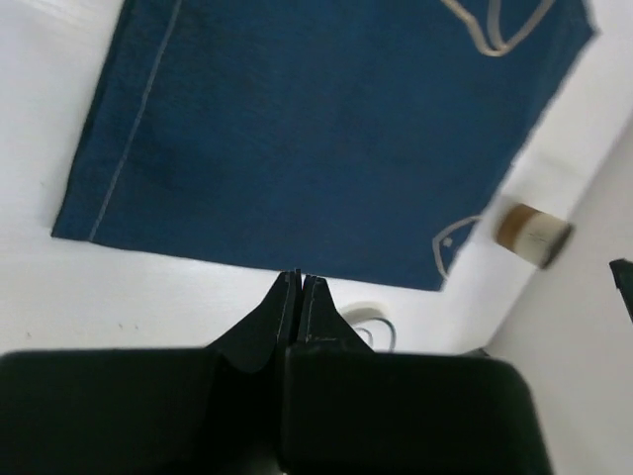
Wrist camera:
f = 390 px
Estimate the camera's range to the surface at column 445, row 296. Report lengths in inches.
About 22.9 in.
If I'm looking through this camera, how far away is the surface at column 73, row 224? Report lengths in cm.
About 21.1 cm.
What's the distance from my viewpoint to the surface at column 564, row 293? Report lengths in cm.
About 82.6 cm.
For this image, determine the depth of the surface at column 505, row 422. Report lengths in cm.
About 3.1 cm.
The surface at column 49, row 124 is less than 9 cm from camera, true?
No.
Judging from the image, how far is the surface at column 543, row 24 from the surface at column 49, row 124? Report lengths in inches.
About 17.4 in.
